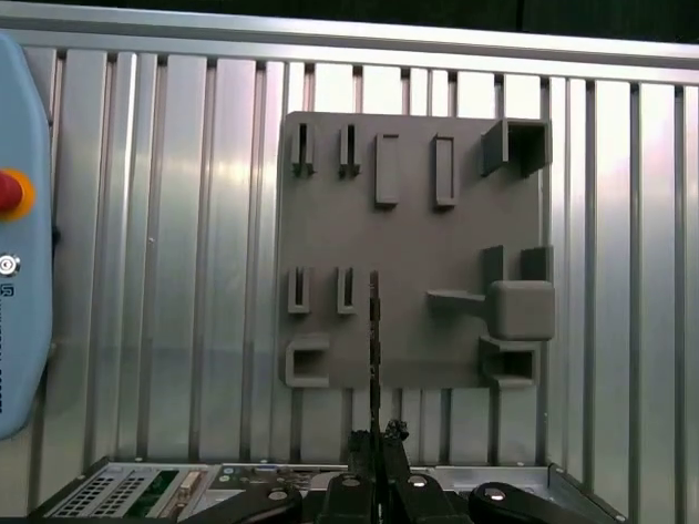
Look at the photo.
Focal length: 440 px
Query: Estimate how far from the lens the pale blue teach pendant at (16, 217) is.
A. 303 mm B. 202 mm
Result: A
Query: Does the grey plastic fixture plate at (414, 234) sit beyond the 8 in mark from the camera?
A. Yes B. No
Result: A
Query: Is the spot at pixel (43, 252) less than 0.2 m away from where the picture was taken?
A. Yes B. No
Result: B
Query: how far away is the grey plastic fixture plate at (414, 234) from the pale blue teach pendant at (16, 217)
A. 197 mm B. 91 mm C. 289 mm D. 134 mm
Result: C
